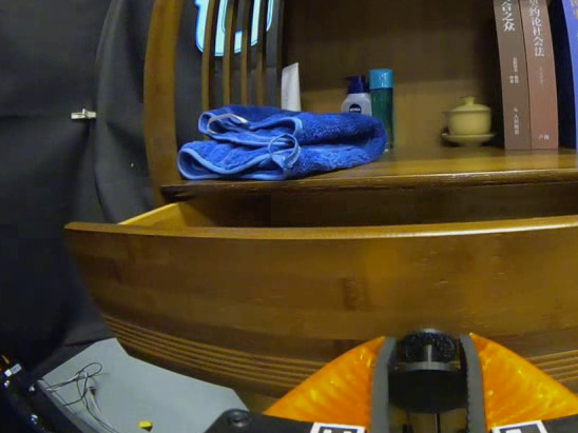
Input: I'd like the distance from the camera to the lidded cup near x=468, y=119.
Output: 43.6 cm
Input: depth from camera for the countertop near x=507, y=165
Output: 24.6 cm
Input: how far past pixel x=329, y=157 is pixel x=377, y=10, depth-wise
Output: 20.6 cm
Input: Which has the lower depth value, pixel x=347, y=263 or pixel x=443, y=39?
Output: pixel x=347, y=263
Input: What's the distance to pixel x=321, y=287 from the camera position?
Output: 15.7 cm
